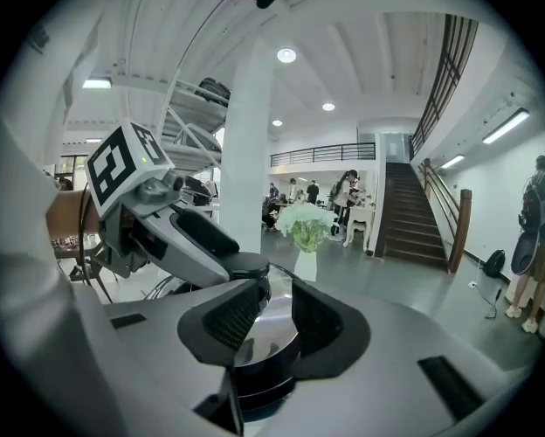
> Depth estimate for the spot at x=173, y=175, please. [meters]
0.126 m
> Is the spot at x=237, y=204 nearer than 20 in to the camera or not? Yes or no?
No
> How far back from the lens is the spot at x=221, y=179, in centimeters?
89.7 cm
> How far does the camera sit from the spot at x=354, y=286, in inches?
50.5 in
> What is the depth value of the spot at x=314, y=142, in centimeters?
635.2 cm
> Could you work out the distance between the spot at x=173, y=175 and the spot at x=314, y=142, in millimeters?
7824 mm
